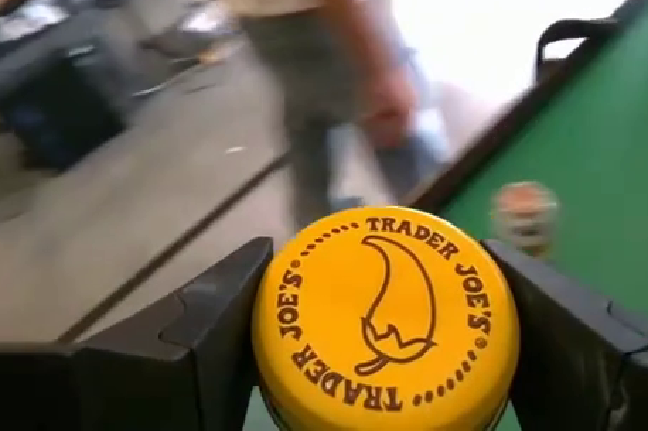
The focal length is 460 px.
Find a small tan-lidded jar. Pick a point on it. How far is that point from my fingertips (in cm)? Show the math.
Where the fingertips would meet: pixel (376, 261), depth ≈ 11.0 cm
Small tan-lidded jar: pixel (525, 207), depth ≈ 32.2 cm
Ahead = object depth − fingertip depth = 32.2 − 11.0 = 21.2 cm
Right of the fingertips ≈ 12.5 cm
Down from the fingertips ≈ -0.1 cm
Straight-line distance = √(ahead² + right² + down²) = √(21.2² + 12.5² + (-0.1)²) = 24.6 cm
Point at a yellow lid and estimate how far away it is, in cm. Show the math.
Pixel: (388, 320)
Edge pixels: (253, 318), (515, 318)
Apparent span = 515 − 253 = 262 px
Actual span ≈ 4.5 cm
Distance = focal length × actual span ÷ apparent span = 460 × 4.5 ÷ 262 = 7.9 cm
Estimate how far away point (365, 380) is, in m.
0.071
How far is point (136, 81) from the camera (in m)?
2.683
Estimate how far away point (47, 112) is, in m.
2.199
